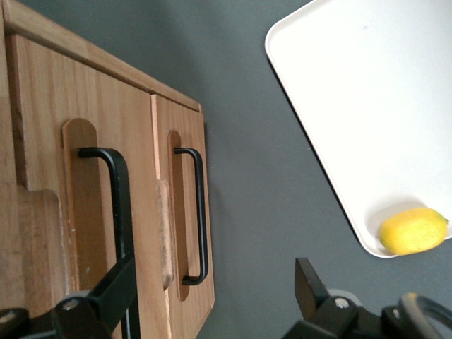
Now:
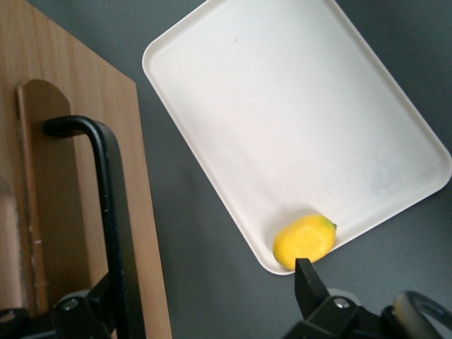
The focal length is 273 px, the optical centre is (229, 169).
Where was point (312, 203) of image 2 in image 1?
[421, 195]
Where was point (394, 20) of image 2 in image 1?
out of view
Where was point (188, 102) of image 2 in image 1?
[307, 86]
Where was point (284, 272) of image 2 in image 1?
[385, 256]
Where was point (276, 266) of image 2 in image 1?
[375, 249]
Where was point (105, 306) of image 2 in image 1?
on the gripper
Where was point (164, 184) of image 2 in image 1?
[273, 162]
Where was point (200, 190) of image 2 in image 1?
[309, 171]
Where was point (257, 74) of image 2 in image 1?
[383, 65]
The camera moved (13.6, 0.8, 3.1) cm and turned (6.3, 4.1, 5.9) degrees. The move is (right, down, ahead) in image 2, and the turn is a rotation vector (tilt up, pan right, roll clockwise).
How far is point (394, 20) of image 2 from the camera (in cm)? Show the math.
In image 1: out of view, so can't triangulate
Estimated depth ≈ 34.6 cm
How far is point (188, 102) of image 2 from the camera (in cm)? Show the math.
In image 1: (307, 86)
Lens distortion: small
With the camera's turn undone = (307, 86) rotated by (-6.3, -4.1, -5.9) degrees = (277, 113)
Shift in x = 277 - 188 = 89 px
Pixels from centre = 277 - 229 = 48 px
Depth = (focal length · move right - pixels from centre · move ahead) / shift = (273 · 13.6 - 48 · 3.1) / 89 = (3712.8 - 148.8) / 89 = 3564 / 89 = 40.0 cm
